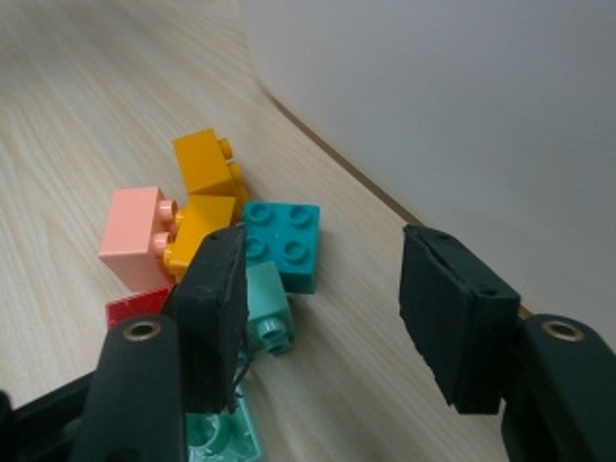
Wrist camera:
[request] How far away does the point at <529, 223> sit from the point where this was shot in centimeters?
[reply] 12.7 centimetres
[request] How far away does the point at <435, 57> sit from the point where this was shot in centimeters?
[reply] 11.6 centimetres
[request] How far away does the point at <437, 445> sit from the point where this was shot in centimeters?
[reply] 14.2 centimetres
[request] How far away does the point at <231, 234> sit from the point where this was shot in centimeters?
[reply] 9.6 centimetres
[request] How far away does the point at <365, 26> sit from the point where this was shot in centimeters?
[reply] 13.3 centimetres
